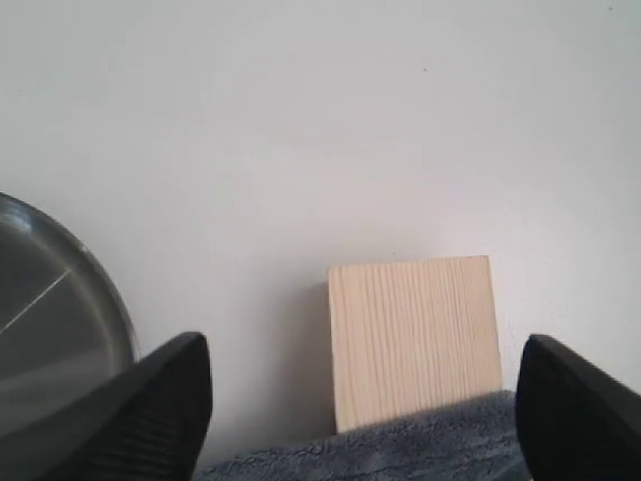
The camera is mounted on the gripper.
Prompt: Need to align with the towel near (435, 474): what's my horizontal and vertical correction? Answer in centimetres. Roughly is fine.
Response: 3 to the right, 11 down

